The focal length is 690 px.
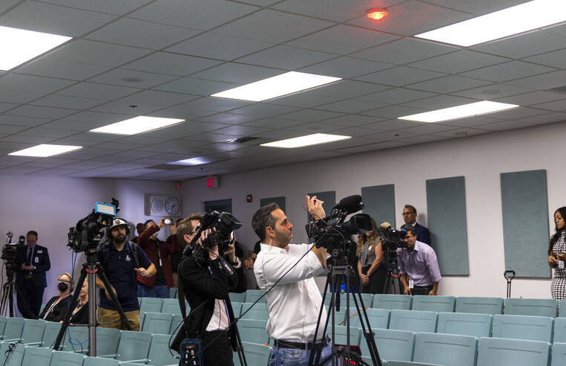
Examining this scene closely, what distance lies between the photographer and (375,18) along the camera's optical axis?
4920 millimetres

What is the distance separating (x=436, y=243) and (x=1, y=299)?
25.3 feet

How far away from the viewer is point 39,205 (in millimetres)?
13032

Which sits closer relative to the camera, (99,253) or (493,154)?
(99,253)

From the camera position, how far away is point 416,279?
960cm

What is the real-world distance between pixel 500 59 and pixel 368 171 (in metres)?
5.41

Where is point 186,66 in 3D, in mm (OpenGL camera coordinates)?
(-832, 1002, -5899)

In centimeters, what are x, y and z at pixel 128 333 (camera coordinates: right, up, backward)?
(-130, -127, -574)

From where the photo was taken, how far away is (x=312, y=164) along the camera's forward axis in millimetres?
12297

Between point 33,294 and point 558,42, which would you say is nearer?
point 558,42

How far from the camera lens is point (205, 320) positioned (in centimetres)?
391

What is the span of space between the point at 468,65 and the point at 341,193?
18.6 ft

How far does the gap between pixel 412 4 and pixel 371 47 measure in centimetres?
98

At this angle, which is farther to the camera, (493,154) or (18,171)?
(18,171)

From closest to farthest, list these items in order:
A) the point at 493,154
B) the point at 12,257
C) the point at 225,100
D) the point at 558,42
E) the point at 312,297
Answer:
the point at 312,297, the point at 558,42, the point at 225,100, the point at 493,154, the point at 12,257

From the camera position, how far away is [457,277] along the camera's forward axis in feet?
33.7

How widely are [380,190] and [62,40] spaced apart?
706cm

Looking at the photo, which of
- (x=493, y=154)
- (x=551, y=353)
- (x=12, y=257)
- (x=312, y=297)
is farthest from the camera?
(x=12, y=257)

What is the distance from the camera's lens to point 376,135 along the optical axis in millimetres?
9768

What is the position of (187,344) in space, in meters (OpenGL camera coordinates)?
(-0.53, -0.89, -3.79)

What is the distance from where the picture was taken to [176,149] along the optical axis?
34.2ft

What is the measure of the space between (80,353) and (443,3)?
370 centimetres

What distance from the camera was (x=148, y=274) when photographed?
21.2ft
